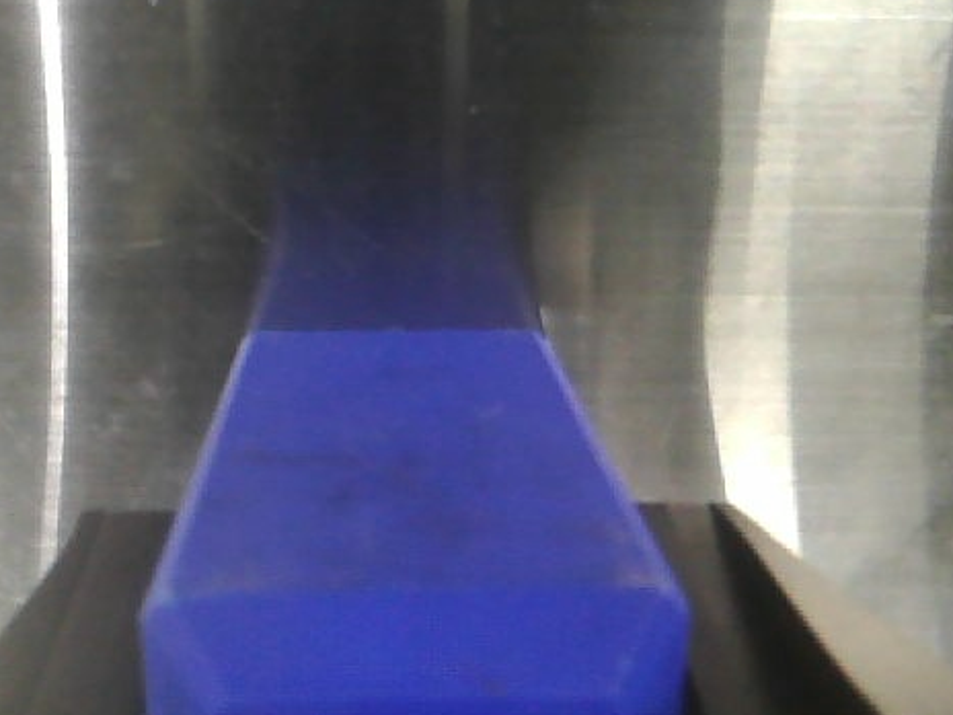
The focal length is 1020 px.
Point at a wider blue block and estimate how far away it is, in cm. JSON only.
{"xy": [415, 613], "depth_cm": 7.2}
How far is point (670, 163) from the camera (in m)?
0.145
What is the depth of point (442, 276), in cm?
14.9
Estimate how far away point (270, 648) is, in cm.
7.0
